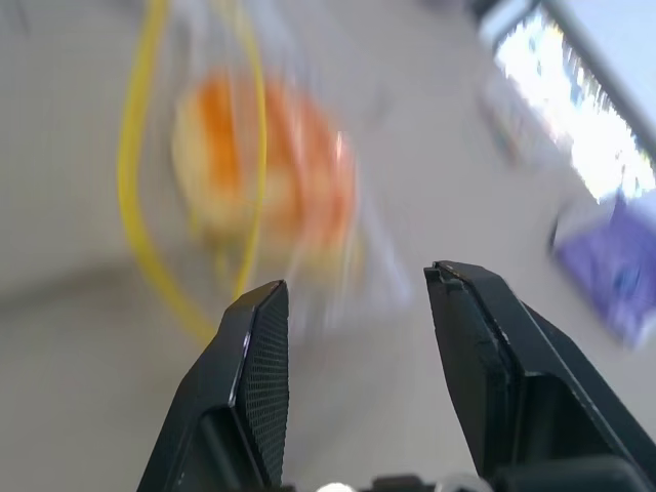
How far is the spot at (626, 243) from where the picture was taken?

Roughly 0.344 m

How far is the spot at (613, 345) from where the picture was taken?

Roughly 0.357 m

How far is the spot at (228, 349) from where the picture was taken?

Roughly 0.070 m

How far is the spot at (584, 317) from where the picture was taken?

Roughly 0.356 m

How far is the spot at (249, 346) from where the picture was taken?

Roughly 0.071 m

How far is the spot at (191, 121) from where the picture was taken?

Roughly 0.197 m

